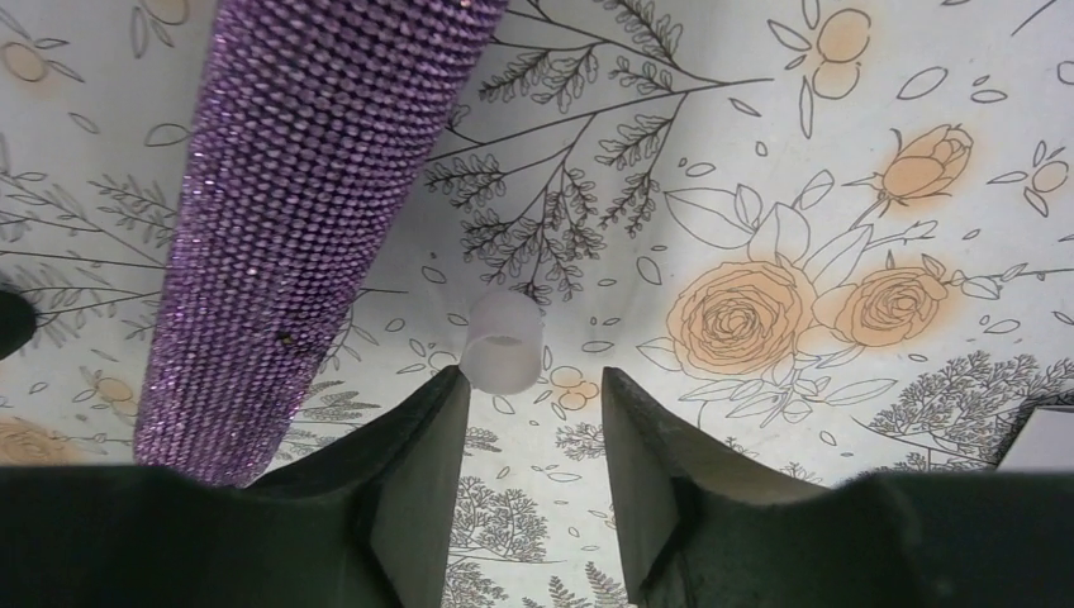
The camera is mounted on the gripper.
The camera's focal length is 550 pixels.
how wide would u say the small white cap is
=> ~18 mm.
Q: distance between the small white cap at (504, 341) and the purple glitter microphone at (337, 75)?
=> ~72 mm.
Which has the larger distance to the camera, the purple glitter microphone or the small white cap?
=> The small white cap.
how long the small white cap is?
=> ~26 mm.
